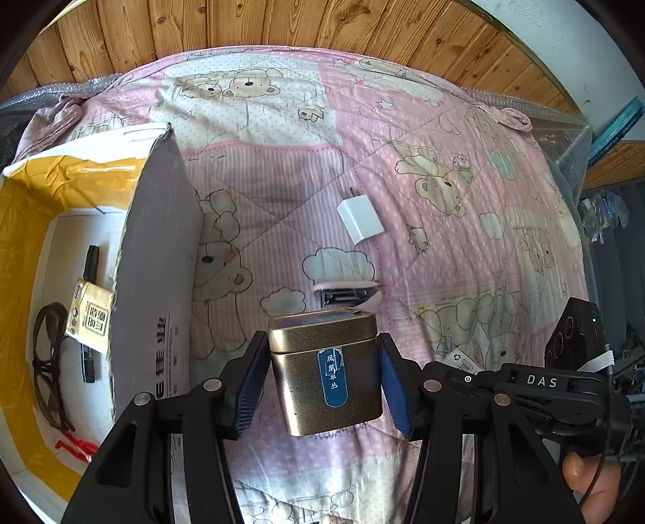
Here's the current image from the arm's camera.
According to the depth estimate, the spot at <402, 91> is 31.7 cm from the camera.
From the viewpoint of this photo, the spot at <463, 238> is 27.6 cm away.
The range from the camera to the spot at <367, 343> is 10.3 cm.
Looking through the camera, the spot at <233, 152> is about 22.7 cm away.
